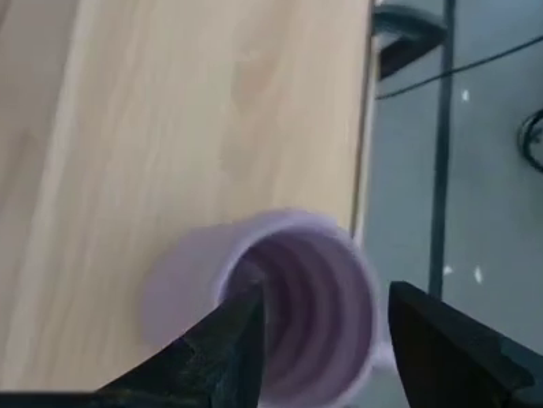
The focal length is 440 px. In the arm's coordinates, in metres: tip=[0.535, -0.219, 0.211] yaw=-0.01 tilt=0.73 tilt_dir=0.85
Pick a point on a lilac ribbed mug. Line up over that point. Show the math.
Lilac ribbed mug: at (334, 330)
Where the gripper would land: (168, 297)
Offset right in the image ≈ 0.059 m
Offset up in the image ≈ -0.014 m
Image right, in the arm's axes = (cos(yaw), sin(yaw)) = (cos(-0.01), sin(-0.01)) = (1.000, -0.010)
Image up, in the arm's axes = (-sin(yaw), cos(yaw)) = (0.010, 1.000)
Move = offset right × image right + offset up × image up = 0.059 × (1.000, -0.010) + (-0.014) × (0.010, 1.000) = (0.059, -0.015) m
Goal = tip + move = (0.535, -0.219) + (0.059, -0.015) = (0.594, -0.234) m
Length of the move = √(0.059² + (-0.015)²) = 0.061 m
Lined up before moving (within 0.02 m)? 0.061 ≥ 0.02, so no
